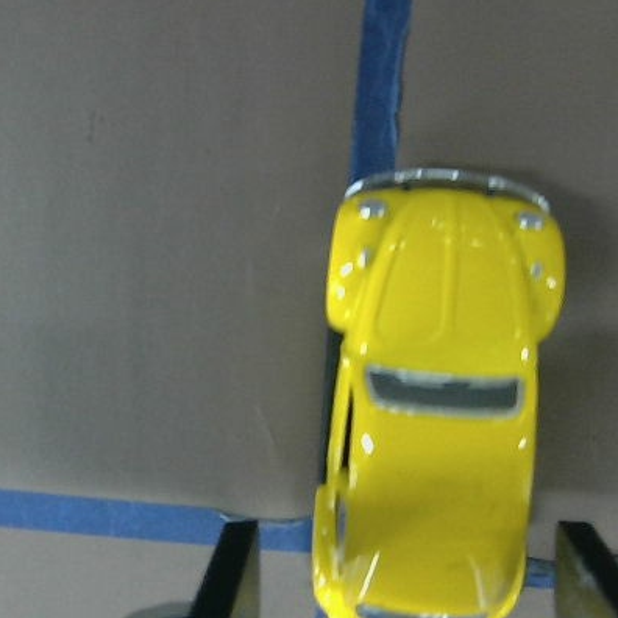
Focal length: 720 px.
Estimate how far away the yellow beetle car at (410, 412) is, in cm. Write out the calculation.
Physical size ≈ 4.2 cm
Opposite edges: (328, 405), (533, 424)
Size in pixels = √((533 − 328)² + (424 − 405)²) = 206 px
Distance from the camera = focal length × physical size / size in pixels = 720 × 4.2 / 206 = 14.7 cm
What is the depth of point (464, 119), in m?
0.15
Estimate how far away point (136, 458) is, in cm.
17.1
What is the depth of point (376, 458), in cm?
14.0
